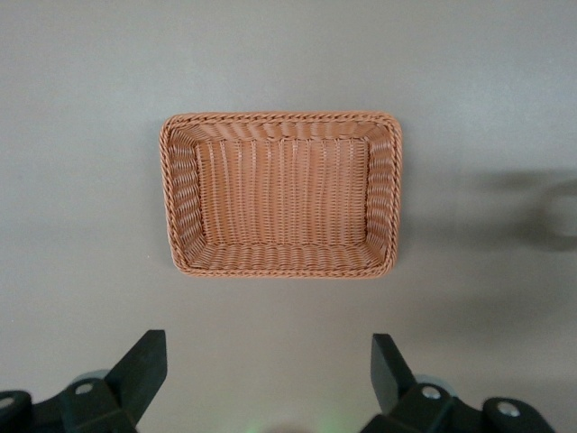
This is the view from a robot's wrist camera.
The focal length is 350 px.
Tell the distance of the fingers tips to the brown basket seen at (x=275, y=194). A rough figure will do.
about 17 inches
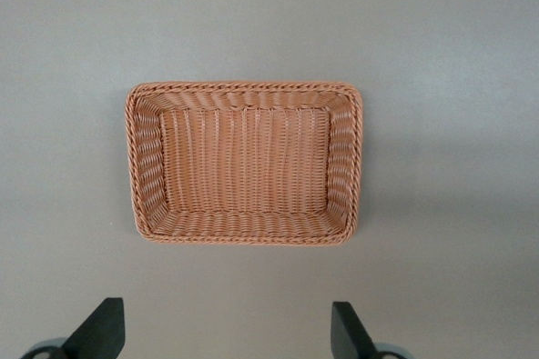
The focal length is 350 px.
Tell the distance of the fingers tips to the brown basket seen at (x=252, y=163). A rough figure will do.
about 17 inches
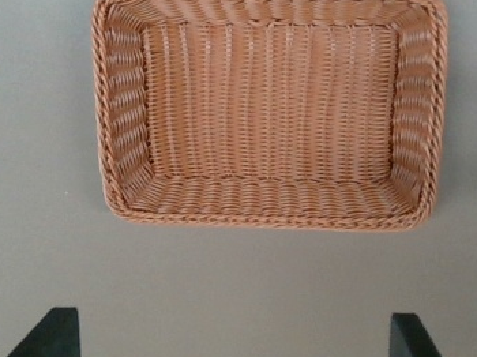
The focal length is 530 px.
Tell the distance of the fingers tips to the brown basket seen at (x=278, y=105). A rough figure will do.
about 17 inches
